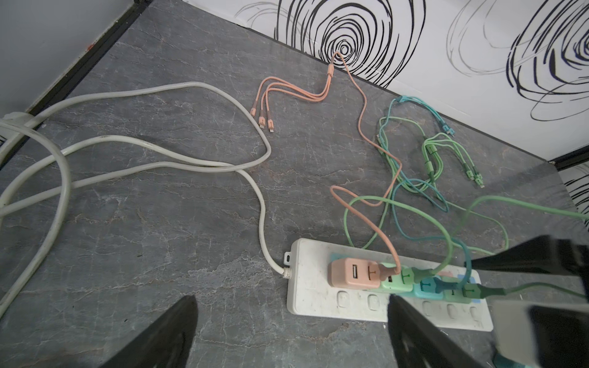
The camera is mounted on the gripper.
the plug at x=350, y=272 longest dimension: 5.6 centimetres
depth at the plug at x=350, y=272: 21.4 centimetres
